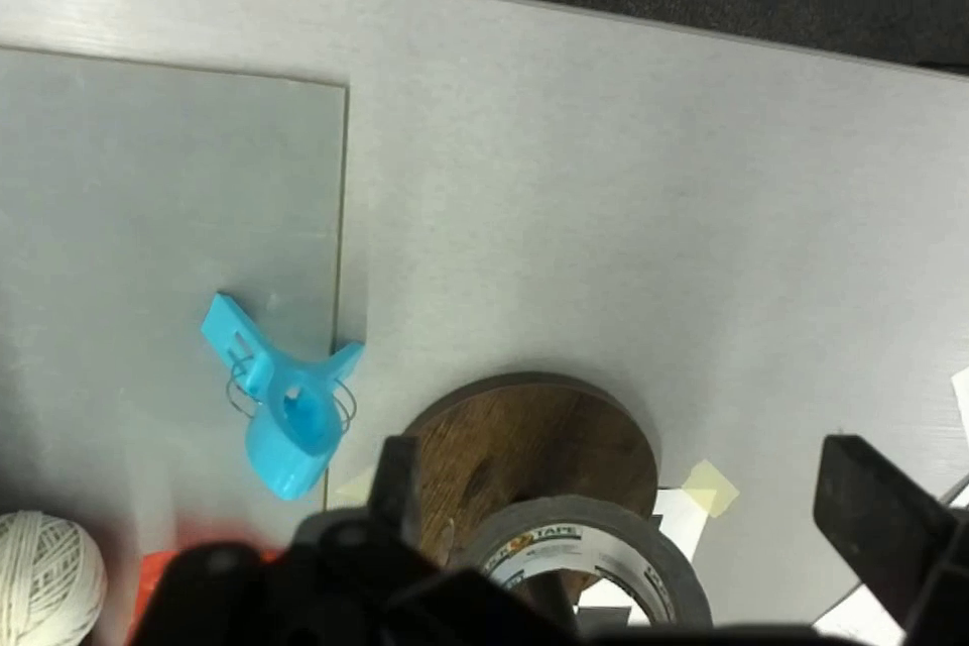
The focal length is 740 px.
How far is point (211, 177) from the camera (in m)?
0.330
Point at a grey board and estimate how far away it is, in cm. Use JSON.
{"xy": [78, 202], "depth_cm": 32.7}
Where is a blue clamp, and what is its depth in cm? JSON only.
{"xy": [294, 412], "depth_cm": 30.2}
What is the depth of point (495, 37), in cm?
32.3
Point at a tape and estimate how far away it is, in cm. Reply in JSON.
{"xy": [671, 559], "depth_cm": 27.7}
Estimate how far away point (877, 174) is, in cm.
38.5
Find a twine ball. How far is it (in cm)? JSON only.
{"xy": [10, 594], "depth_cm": 34.4}
